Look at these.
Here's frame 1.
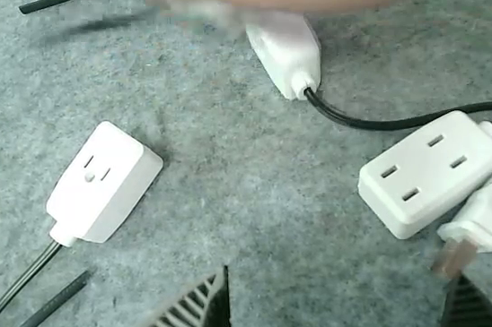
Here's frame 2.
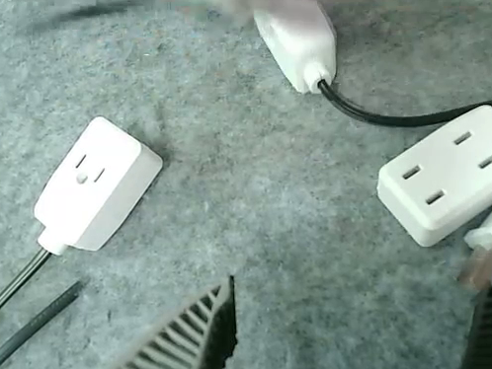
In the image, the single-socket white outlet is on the left.
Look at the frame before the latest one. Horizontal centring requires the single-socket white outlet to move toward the right.
